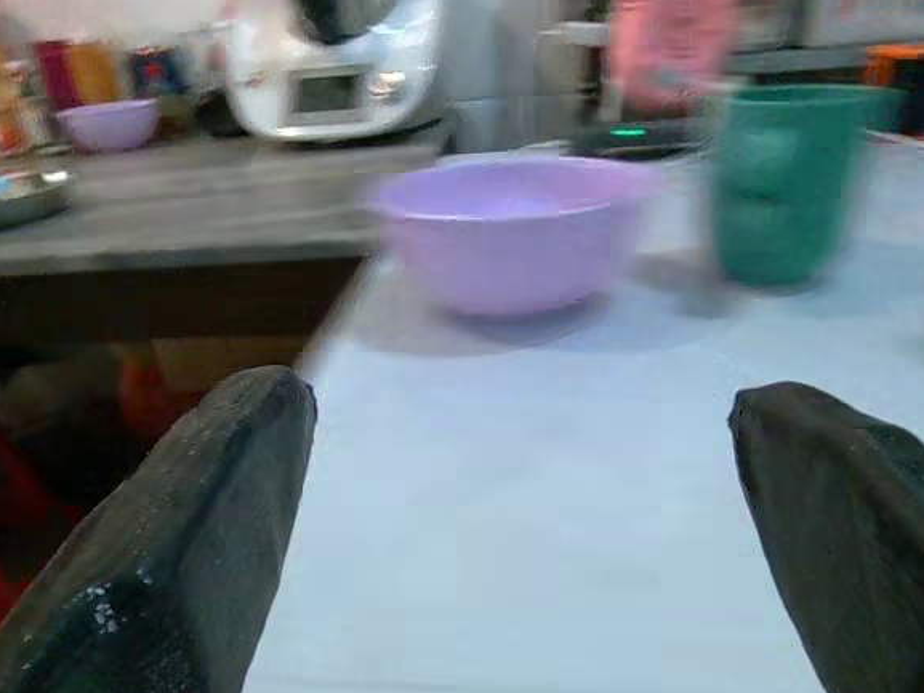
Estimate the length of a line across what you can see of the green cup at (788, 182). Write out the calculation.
Physical span: about 6.5 cm
Opposite edges: (712, 164), (849, 197)
Apparent span = sqrt((849 - 712)^2 + (197 - 164)^2) = 141 px
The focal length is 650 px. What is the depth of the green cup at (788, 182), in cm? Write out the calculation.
Depth = focal length * physical span / apparent span = 650 * 6.5 / 141 = 30.0 cm
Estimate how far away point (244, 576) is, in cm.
7.3
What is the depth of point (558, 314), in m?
0.342
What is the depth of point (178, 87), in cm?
107.4
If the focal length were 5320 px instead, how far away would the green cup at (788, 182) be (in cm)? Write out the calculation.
Depth = focal length * physical span / apparent span = 5320 * 6.5 / 141 = 245.2 cm
